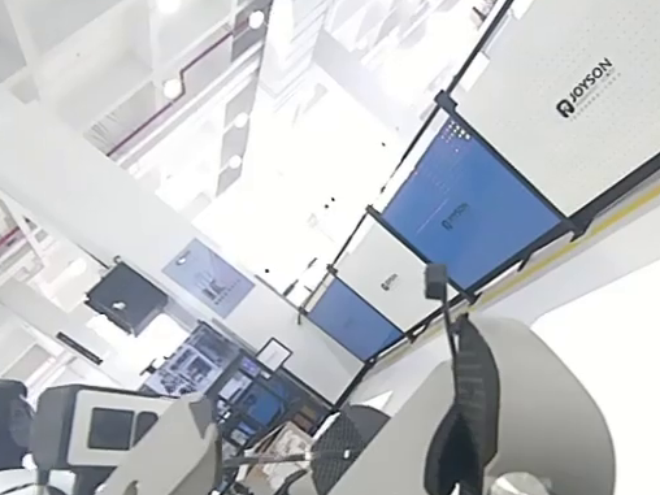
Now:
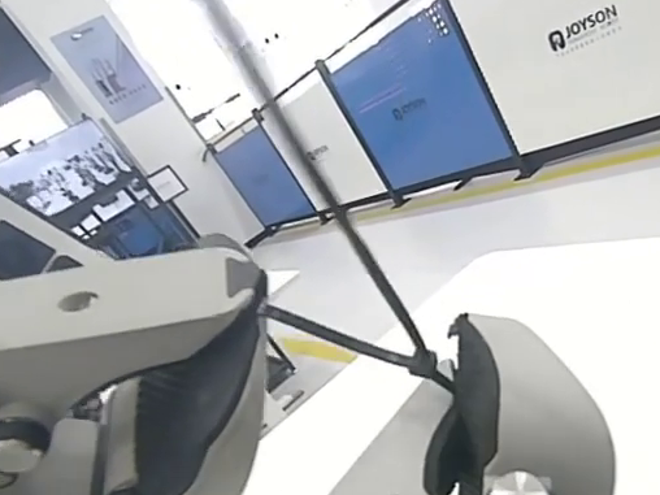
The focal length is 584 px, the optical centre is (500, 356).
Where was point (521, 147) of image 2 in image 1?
[566, 211]
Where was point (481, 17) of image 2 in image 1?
[493, 115]
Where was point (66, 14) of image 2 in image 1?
[169, 248]
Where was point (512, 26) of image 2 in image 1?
[523, 112]
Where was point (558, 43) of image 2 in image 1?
[567, 110]
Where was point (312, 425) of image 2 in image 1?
out of view
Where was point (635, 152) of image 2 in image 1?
out of view
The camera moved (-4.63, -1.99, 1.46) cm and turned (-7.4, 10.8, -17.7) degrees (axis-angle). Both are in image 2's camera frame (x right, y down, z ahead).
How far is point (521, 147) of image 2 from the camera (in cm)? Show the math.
In image 1: (566, 211)
Lens distortion: small
With the camera's turn undone = (566, 211) rotated by (7.4, -10.8, 17.7) degrees = (512, 142)
Disparity in x = 512 - 521 = -9 px, too small to triangulate
Estimated depth ≈ 317.1 cm
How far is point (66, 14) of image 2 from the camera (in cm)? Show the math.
In image 1: (169, 248)
Lens distortion: small
With the camera's turn undone = (169, 248) rotated by (7.4, -10.8, 17.7) degrees = (58, 13)
Disparity in x = 58 - 66 = -8 px, too small to triangulate
Estimated depth ≈ 328.2 cm
